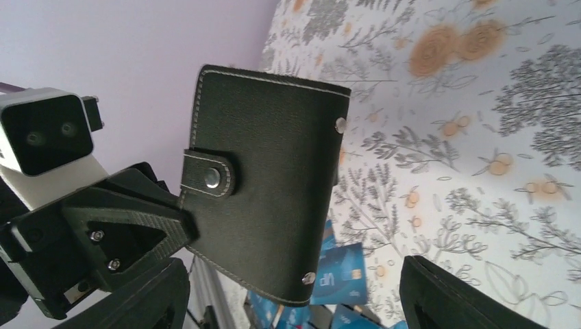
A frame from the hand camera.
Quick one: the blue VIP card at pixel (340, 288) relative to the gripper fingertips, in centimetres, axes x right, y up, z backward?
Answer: (4.5, -8.4, -19.1)
